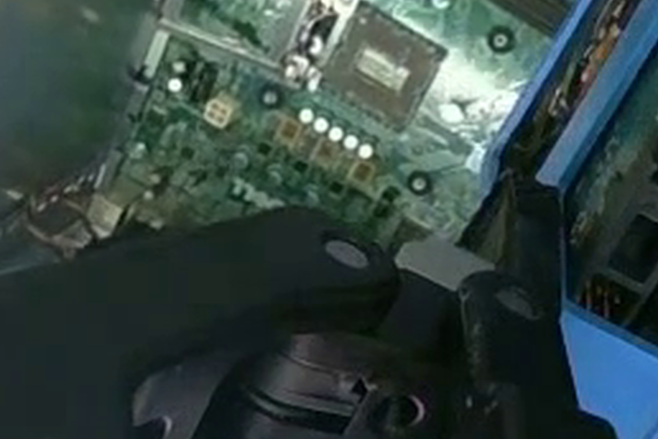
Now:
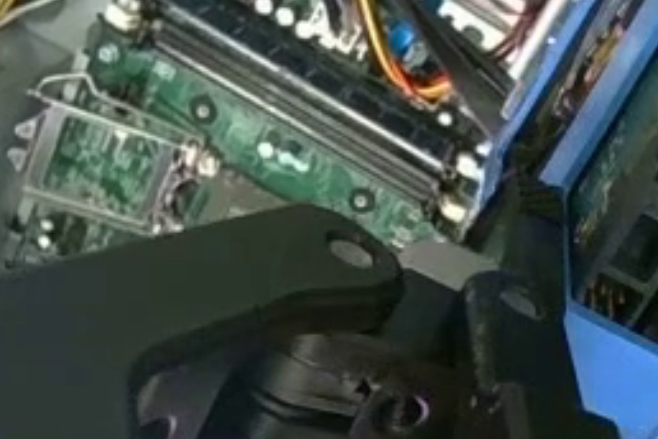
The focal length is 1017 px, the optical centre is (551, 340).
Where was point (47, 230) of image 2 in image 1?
[179, 73]
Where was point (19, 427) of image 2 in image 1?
on the gripper
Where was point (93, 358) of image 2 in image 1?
on the gripper
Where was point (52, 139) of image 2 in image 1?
out of view
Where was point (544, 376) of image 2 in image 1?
on the gripper
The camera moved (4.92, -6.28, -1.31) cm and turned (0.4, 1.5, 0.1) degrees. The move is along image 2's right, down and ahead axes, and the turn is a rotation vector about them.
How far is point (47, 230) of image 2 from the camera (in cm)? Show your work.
Same point in image 1: (179, 73)
Lens distortion: small
Corrected for the turn = (179, 73) rotated by (-0.4, -1.5, -0.1) degrees = (149, 79)
Disparity in y = 79 - 230 = -151 px
Pixels from centre = 79 - 340 = -261 px
Depth = (focal length * move down - pixels from centre * move ahead) / disparity = (1017 * (-6.28) - (-261) * (-1.31)) / (-151) = (-6386.76 - 341.91) / (-151) = -6728.67 / (-151) = 44.6 cm
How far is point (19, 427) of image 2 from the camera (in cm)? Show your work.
Same point in image 1: it moves with the camera, so can't triangulate
Depth by eye ~ 6.7 cm
